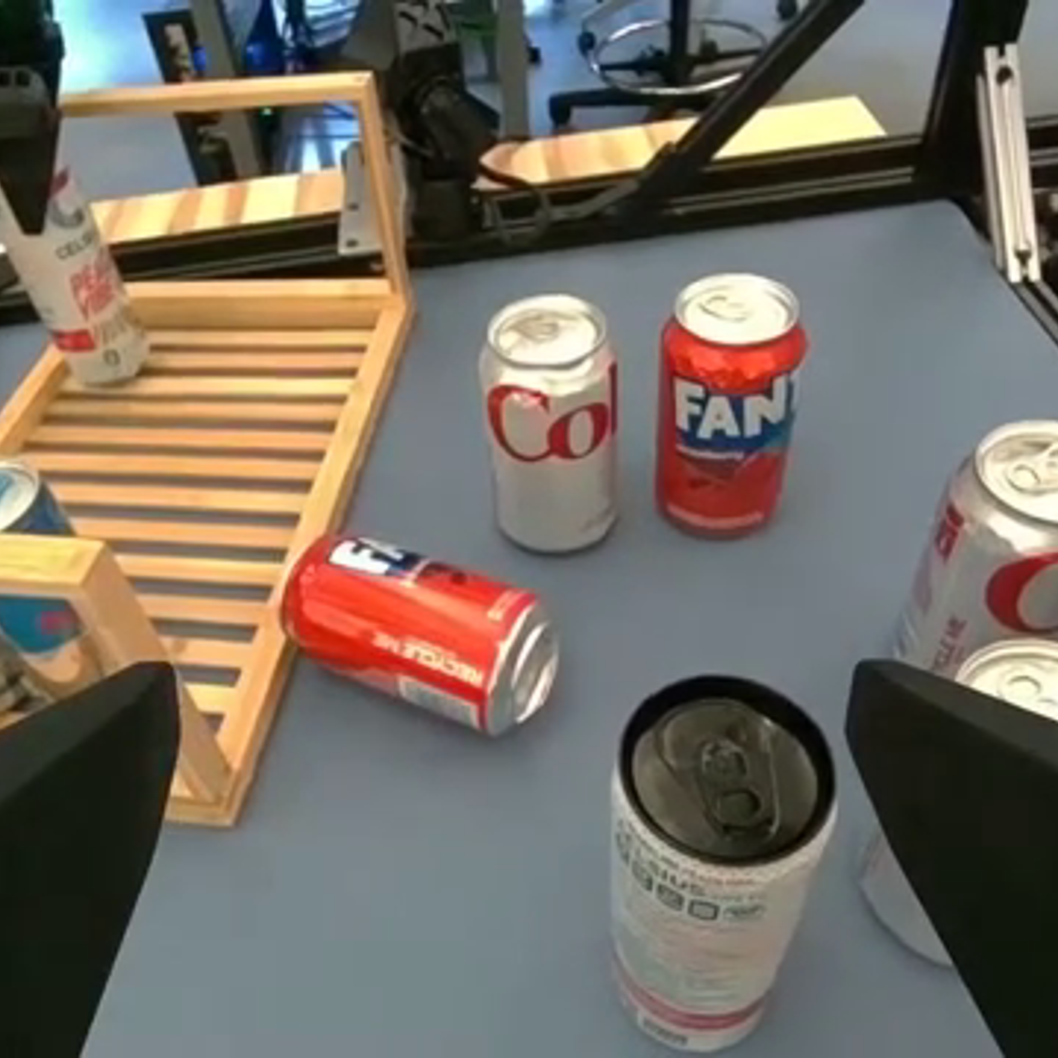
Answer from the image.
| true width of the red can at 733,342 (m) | 0.059 |
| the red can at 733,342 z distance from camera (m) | 0.411 |
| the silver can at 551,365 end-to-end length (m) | 0.127 |
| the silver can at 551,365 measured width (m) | 0.059 |
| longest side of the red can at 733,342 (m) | 0.127 |
